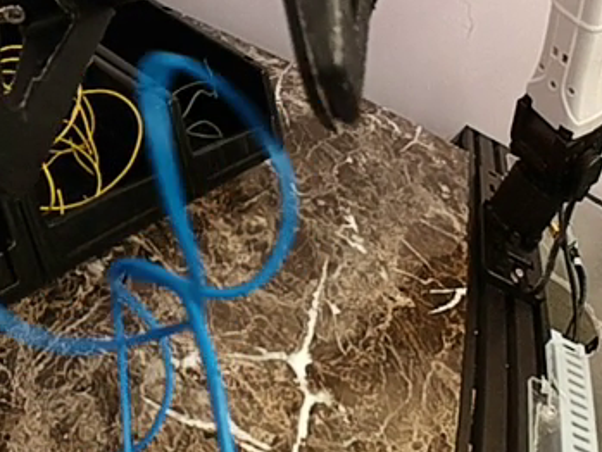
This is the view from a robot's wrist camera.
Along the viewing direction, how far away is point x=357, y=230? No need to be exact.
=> ~47 centimetres
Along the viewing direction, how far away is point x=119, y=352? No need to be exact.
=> ~29 centimetres
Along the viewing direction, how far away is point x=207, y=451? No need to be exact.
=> ~28 centimetres
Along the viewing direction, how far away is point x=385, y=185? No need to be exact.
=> ~55 centimetres
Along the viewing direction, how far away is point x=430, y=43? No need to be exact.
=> ~70 centimetres
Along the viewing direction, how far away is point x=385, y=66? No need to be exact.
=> ~73 centimetres
